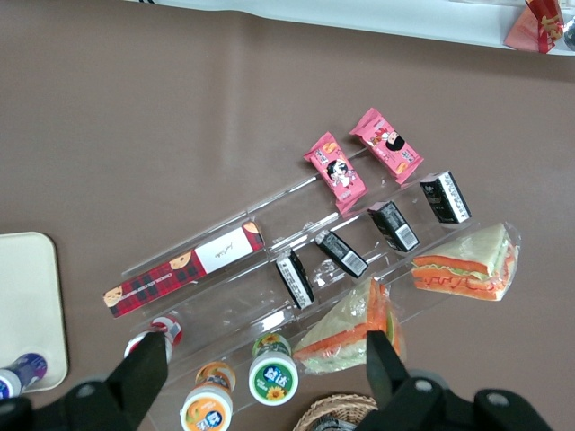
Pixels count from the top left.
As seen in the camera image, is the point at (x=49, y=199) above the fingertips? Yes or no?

Yes.

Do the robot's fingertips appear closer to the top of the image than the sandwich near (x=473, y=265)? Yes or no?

No.

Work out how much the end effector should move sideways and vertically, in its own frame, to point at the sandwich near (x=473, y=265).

Right by 215 mm, then down by 33 mm.

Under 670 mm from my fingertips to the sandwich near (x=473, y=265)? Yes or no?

Yes.

